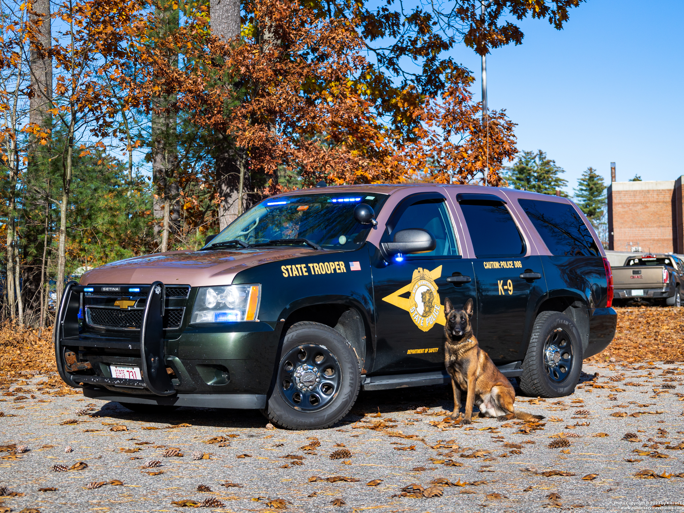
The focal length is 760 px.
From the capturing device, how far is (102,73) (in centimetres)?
1337

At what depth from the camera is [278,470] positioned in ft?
16.0

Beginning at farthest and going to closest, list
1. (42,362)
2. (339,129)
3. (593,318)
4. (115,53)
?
(339,129) → (115,53) → (42,362) → (593,318)

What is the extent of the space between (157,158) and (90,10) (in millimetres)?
2802

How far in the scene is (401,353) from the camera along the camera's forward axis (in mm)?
6687

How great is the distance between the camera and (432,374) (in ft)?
22.8

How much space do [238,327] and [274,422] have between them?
895mm

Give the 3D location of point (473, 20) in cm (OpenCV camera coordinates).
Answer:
(335, -604, 1960)

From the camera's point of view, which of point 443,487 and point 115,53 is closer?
point 443,487

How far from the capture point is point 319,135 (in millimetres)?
15966

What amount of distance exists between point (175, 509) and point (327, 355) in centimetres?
238

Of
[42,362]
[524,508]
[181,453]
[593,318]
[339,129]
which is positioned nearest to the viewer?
[524,508]

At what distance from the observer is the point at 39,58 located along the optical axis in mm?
13135

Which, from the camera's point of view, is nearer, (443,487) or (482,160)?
(443,487)

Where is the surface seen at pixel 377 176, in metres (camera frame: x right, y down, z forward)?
(0.70, -1.60, 15.21)

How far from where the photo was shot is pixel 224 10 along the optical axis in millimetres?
14641

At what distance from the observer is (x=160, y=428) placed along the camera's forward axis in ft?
20.7

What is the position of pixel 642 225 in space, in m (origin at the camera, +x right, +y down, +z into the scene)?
(27.64, -2.84, 70.64)

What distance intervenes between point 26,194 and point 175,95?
331 cm

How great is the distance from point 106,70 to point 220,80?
196 centimetres

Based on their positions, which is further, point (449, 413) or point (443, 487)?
point (449, 413)

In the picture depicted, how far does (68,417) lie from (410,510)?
4.00 metres

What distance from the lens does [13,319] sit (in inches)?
557
